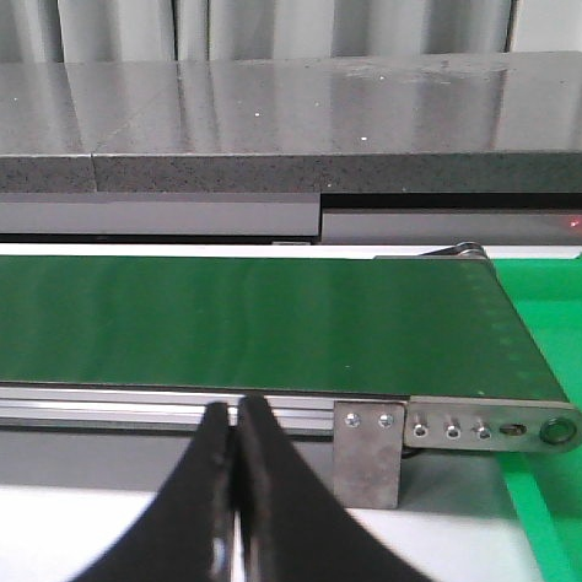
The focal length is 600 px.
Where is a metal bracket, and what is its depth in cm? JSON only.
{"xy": [366, 426], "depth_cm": 29.3}
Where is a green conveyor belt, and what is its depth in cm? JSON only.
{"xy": [571, 301], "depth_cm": 48.4}
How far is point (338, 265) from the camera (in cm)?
41.2
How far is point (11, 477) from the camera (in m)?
0.35
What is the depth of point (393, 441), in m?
0.29
